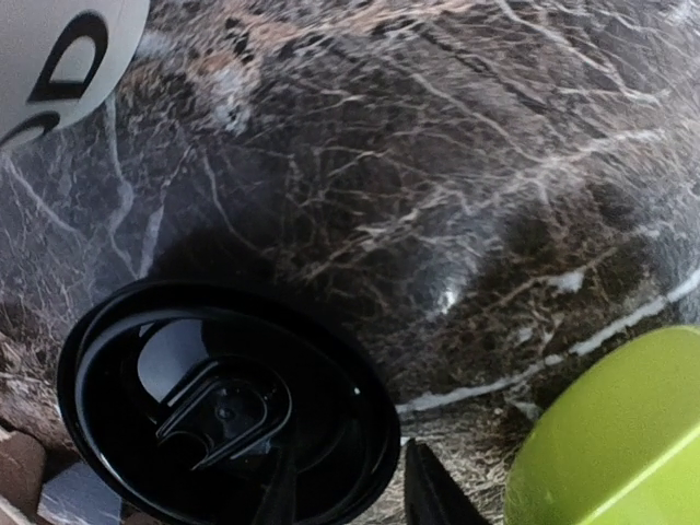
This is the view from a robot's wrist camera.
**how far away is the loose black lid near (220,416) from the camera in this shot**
about 9.5 cm

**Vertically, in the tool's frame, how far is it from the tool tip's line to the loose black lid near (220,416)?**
1.0 cm up

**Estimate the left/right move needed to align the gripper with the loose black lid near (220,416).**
3.6 cm left

